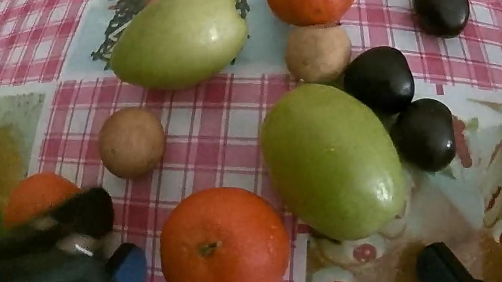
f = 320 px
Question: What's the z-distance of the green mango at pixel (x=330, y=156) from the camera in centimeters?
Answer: 8.6 cm

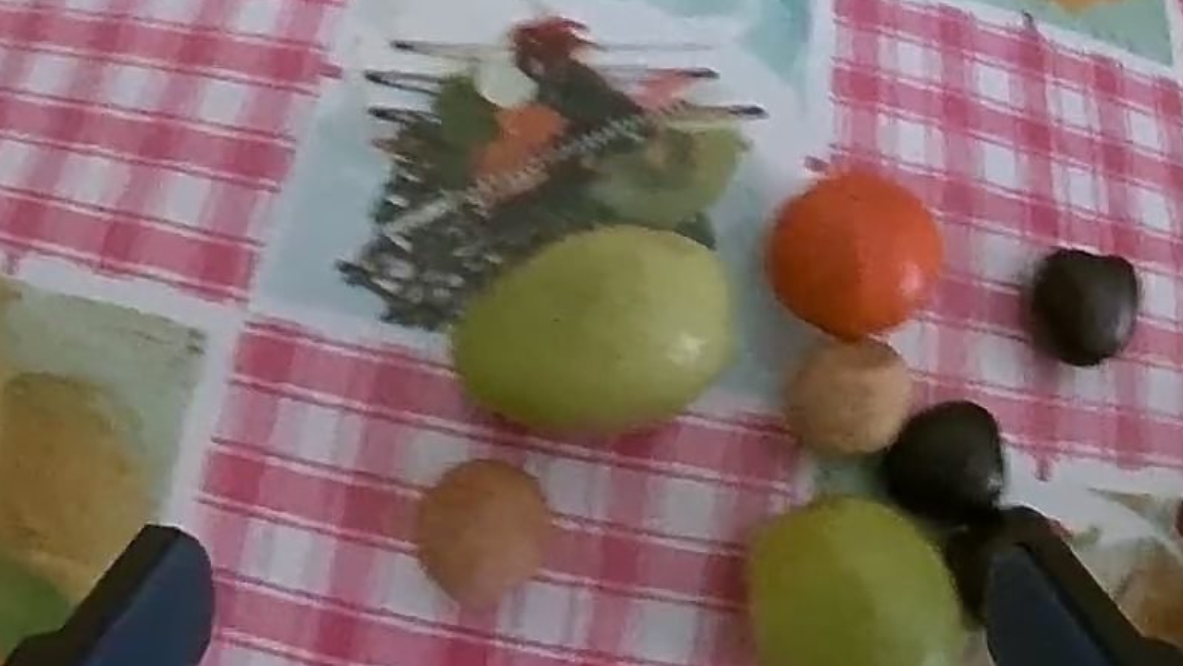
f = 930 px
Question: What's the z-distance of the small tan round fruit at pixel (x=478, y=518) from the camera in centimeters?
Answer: 16.1 cm

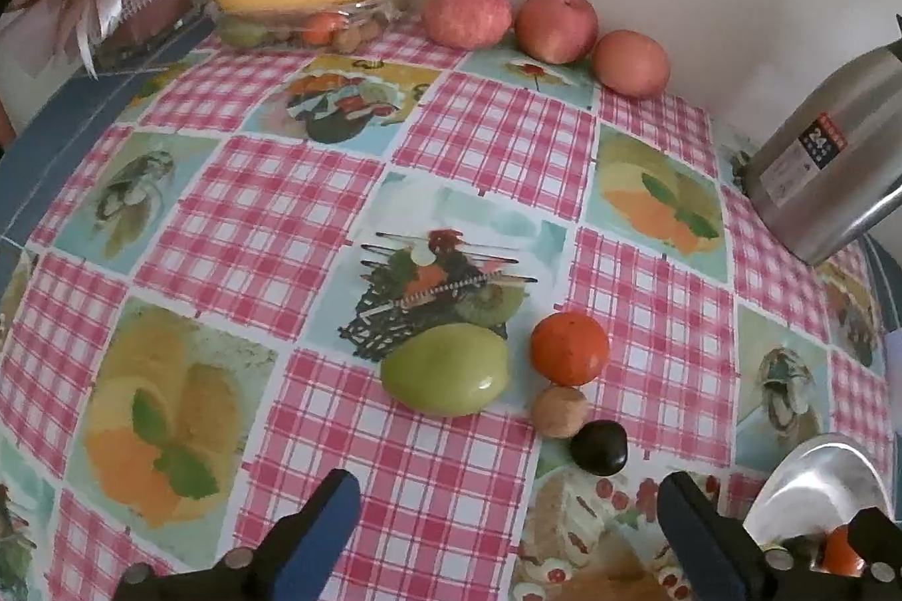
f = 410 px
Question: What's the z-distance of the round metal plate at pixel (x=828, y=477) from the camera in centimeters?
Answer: 21.9 cm

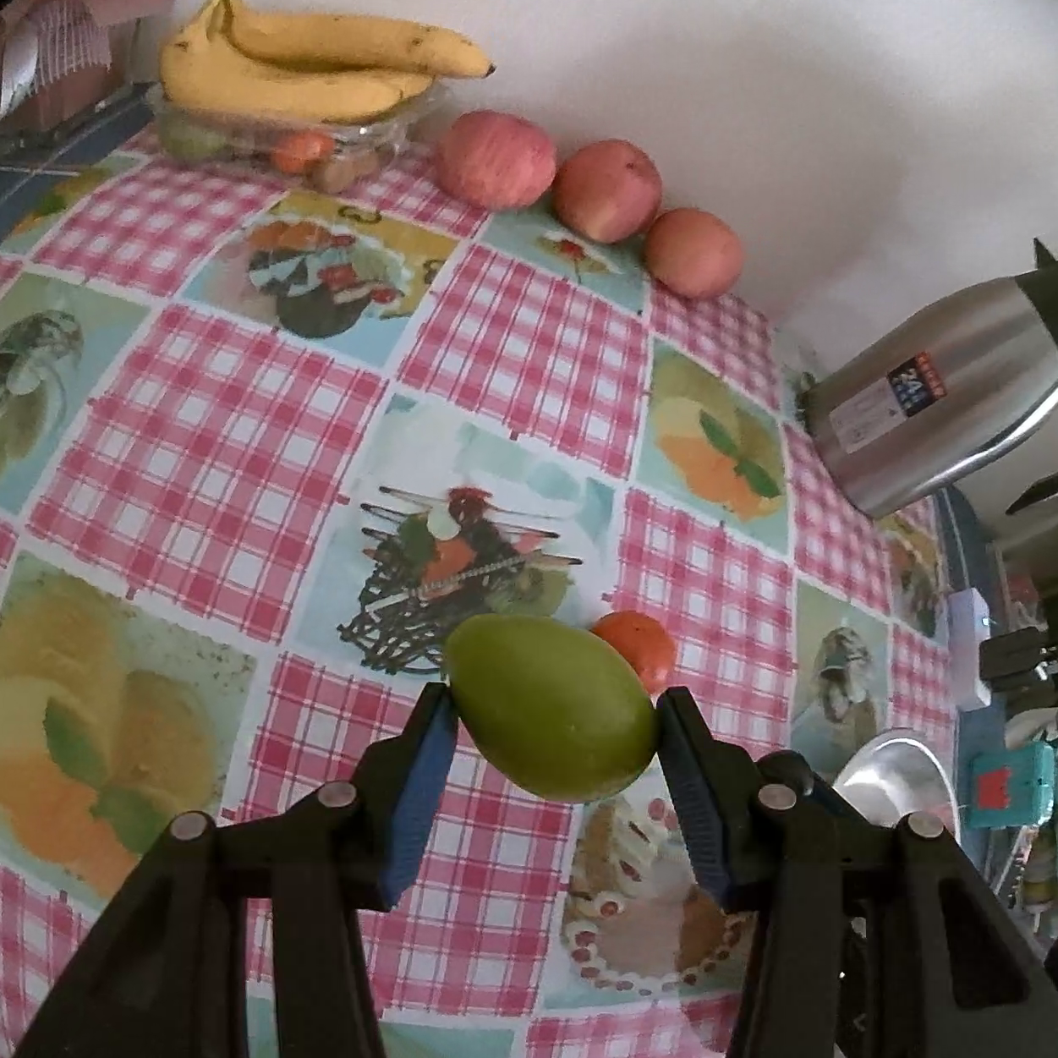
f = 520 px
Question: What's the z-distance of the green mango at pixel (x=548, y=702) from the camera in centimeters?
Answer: 10.3 cm

